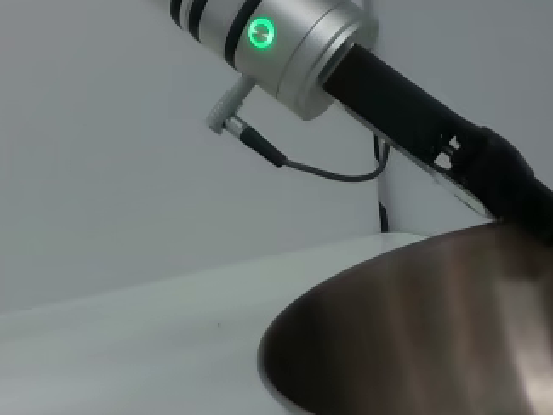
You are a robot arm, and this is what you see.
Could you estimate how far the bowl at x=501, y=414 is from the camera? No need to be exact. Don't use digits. Forty-six centimetres.
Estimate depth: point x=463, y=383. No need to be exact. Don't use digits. Forty-six centimetres.
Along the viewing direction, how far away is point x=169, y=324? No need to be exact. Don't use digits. Seventy-nine centimetres.
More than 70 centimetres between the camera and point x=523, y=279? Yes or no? No.
